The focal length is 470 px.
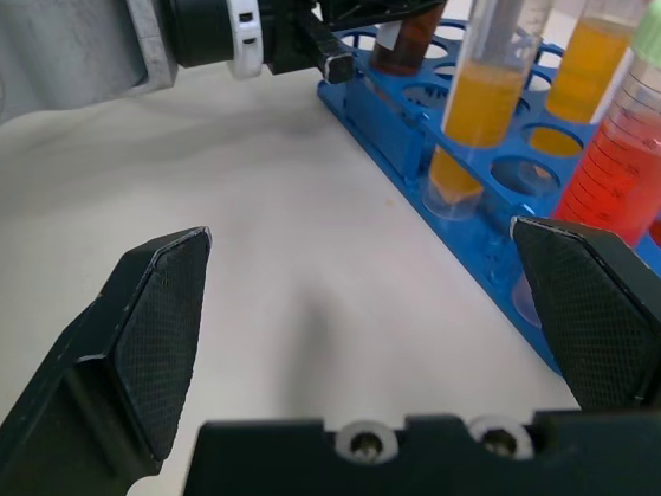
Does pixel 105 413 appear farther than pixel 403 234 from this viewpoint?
No

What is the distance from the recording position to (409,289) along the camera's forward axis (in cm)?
19.4

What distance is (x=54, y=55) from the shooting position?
15.3 cm

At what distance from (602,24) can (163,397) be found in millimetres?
217

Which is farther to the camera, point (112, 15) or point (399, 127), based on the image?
point (399, 127)

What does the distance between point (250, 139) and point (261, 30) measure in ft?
0.283

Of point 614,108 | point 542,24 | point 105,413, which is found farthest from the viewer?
point 542,24

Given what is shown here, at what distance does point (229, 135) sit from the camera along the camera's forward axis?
0.856 ft

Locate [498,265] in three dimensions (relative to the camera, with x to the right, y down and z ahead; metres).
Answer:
(0.068, 0.007, 0.190)

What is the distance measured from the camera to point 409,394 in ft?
0.522

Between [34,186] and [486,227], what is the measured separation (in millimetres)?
213

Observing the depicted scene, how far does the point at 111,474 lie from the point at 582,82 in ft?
0.751

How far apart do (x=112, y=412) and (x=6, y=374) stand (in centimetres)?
11.7

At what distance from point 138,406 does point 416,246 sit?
6.42 inches

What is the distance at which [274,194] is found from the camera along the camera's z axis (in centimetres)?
22.8

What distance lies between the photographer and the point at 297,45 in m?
0.191

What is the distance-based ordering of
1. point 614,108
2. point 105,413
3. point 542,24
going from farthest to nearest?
point 542,24 → point 614,108 → point 105,413

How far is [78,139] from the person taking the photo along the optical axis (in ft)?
0.811

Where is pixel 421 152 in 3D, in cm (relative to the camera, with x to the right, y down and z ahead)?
(4.4, -4.6, 22.2)

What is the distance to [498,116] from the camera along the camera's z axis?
184mm

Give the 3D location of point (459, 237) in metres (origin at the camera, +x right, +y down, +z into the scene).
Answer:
(0.058, -0.005, 0.212)

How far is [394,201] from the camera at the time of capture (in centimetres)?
23.5

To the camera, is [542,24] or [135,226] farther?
[135,226]
